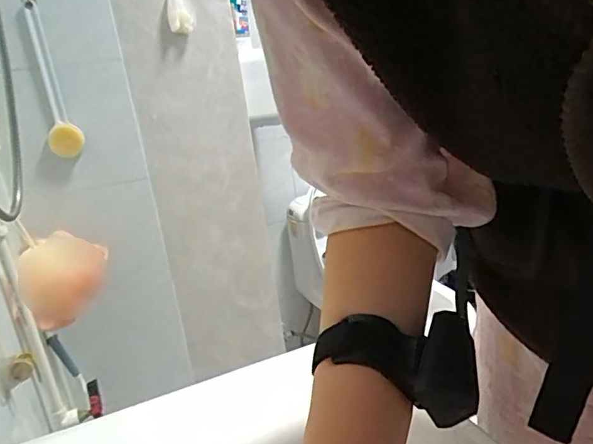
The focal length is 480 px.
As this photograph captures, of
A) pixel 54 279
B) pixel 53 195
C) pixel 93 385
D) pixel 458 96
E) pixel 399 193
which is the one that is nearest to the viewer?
pixel 458 96

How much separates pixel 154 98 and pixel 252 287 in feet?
1.96

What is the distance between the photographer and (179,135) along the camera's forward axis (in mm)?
1289

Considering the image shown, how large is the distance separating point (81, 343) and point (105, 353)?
74mm

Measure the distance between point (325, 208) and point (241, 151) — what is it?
3.251 ft

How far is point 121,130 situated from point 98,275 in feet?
1.23

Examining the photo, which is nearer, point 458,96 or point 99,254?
point 458,96

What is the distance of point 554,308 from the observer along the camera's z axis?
399mm

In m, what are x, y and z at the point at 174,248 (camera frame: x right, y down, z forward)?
(-0.334, 0.072, 1.335)

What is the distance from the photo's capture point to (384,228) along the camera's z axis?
1.180 ft

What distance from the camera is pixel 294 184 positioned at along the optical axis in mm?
1772

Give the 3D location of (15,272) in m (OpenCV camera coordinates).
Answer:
(-0.542, 0.097, 0.939)

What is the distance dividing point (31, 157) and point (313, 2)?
106.7cm

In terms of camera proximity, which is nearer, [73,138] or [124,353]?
[73,138]

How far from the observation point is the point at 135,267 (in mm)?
1260

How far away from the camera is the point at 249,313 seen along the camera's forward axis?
1452mm

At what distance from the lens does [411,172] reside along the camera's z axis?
354mm

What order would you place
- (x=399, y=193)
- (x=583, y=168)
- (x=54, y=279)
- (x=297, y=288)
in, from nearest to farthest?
(x=583, y=168)
(x=399, y=193)
(x=54, y=279)
(x=297, y=288)

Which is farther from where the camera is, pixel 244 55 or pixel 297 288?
pixel 297 288

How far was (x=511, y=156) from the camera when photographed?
27.5cm

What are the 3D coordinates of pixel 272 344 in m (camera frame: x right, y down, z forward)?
(-0.074, 0.376, 1.495)

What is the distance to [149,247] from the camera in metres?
1.29

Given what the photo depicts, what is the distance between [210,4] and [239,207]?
53.7cm
